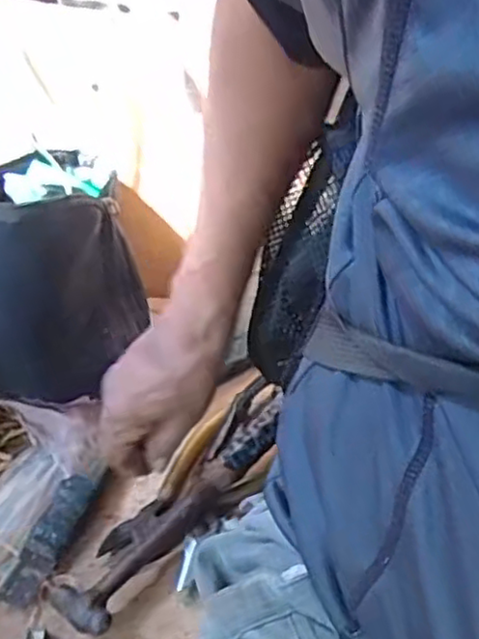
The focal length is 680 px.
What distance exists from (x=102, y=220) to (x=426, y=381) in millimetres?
338

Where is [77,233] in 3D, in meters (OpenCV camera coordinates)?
(-0.111, -0.059, 0.489)

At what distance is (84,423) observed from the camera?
0.534 meters

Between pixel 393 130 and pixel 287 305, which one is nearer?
pixel 393 130

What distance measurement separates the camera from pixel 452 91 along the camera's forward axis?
17.6 cm

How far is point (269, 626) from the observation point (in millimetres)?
304

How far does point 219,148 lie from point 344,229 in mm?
132

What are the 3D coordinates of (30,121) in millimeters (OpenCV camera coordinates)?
(-172, -163, 595)

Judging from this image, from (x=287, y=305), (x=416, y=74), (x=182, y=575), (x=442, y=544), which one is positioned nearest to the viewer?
(x=416, y=74)

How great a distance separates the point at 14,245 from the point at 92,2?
0.783 ft

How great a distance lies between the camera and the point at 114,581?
0.436 metres

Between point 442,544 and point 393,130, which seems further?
point 442,544

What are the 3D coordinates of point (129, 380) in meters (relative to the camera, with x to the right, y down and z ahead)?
(-0.067, 0.040, 0.432)

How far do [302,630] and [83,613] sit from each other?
0.175 meters

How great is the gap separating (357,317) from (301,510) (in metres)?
0.097

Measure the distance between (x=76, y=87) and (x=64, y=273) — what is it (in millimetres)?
172

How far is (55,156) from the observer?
1.949 ft

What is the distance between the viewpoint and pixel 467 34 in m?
0.168

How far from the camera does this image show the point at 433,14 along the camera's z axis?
0.576 feet

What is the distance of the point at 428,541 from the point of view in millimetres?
234

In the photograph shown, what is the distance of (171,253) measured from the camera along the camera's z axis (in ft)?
2.080

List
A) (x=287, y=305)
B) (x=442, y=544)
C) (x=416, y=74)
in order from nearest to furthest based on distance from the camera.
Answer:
1. (x=416, y=74)
2. (x=442, y=544)
3. (x=287, y=305)
